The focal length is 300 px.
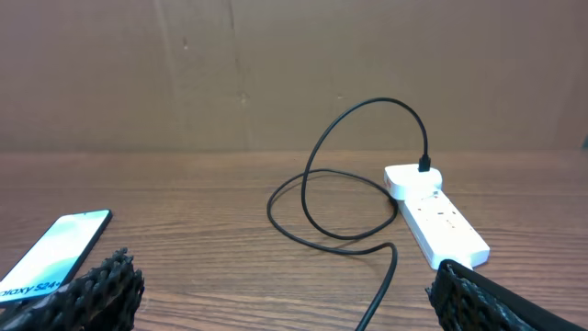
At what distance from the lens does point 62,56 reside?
2.009 ft

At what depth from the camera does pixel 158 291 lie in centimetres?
31.8

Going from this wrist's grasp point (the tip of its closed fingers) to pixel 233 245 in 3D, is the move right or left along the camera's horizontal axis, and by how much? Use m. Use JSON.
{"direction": "left", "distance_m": 0.072}

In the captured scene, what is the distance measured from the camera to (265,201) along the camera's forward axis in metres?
0.460

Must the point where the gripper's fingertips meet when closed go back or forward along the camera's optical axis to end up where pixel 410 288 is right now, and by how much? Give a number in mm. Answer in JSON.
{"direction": "forward", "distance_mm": 207}

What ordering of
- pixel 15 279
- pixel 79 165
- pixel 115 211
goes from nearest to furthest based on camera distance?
pixel 15 279, pixel 115 211, pixel 79 165

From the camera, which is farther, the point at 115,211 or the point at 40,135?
the point at 40,135

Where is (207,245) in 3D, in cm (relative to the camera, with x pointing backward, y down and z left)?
(-37.8, 10.4, 10.7)

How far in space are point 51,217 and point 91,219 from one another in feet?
0.285

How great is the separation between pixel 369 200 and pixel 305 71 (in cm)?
27.3

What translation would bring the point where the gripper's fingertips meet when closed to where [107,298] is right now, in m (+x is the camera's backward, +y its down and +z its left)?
(0.018, 0.000, 0.047)

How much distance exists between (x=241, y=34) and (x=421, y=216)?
0.433 metres

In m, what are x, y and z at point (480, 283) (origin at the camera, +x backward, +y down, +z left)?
(-0.075, 0.030, -0.048)

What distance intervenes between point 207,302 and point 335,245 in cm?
15.9

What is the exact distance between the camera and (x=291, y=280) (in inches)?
12.57

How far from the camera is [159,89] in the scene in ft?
2.014

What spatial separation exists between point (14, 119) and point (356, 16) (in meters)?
0.801

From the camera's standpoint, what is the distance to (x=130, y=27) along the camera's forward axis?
22.29 inches

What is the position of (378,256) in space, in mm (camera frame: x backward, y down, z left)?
(-343, 106, -101)

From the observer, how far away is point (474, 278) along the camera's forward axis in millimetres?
78

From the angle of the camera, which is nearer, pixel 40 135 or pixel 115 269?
pixel 115 269

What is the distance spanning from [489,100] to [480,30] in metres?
0.126

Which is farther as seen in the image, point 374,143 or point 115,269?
point 374,143

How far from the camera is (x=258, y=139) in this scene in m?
0.634

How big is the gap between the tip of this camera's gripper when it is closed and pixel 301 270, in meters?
0.252

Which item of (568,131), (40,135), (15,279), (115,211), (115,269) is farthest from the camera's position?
(40,135)

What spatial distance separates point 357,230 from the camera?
0.388 m
